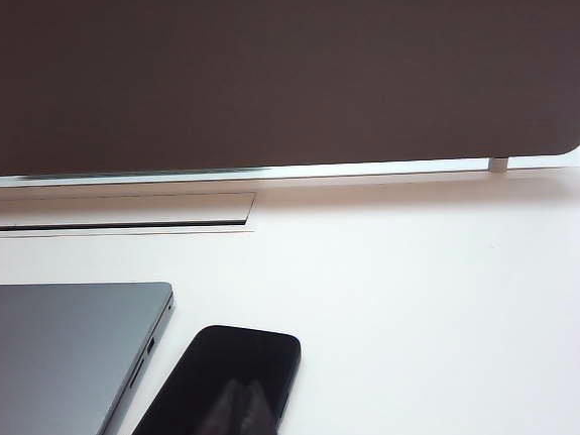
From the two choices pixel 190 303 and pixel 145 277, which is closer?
pixel 190 303

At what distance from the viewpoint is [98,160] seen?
0.645 metres

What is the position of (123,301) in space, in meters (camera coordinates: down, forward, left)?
(0.068, 0.372, 0.135)

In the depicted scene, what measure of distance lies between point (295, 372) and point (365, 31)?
1.301ft

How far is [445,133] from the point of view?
0.587 metres

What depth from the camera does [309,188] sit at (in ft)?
1.999

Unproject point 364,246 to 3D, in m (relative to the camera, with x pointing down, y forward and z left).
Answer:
(0.030, 0.463, -0.075)

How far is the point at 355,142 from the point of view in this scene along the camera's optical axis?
1.974ft

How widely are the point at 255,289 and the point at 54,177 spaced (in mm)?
440

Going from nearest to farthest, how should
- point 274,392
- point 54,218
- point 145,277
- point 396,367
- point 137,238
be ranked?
point 274,392 < point 396,367 < point 145,277 < point 137,238 < point 54,218

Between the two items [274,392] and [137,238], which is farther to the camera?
[137,238]

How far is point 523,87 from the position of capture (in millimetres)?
550

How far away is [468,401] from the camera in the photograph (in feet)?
0.933

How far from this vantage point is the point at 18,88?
0.596 metres

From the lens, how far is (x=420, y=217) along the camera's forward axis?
51.2cm

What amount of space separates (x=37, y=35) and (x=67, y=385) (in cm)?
45.1

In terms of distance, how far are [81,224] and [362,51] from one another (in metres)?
0.394
